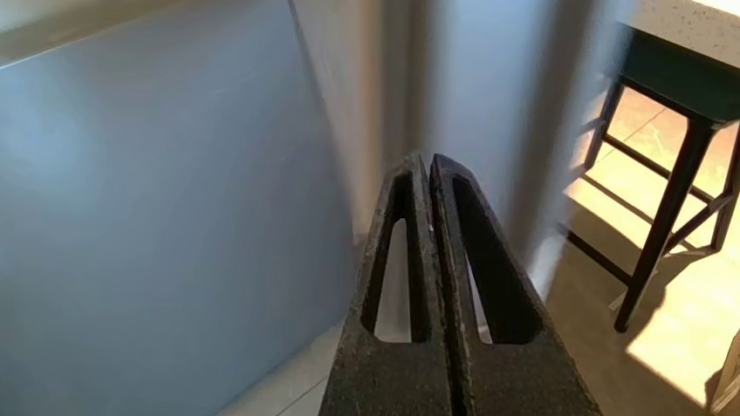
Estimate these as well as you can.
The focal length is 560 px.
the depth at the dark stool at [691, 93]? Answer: 0.829 metres.
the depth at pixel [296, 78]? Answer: 0.798 metres.
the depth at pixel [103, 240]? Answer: 0.705 metres.
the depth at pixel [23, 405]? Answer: 0.749 metres.
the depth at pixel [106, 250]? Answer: 0.715 metres.
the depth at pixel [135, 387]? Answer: 0.893 metres.
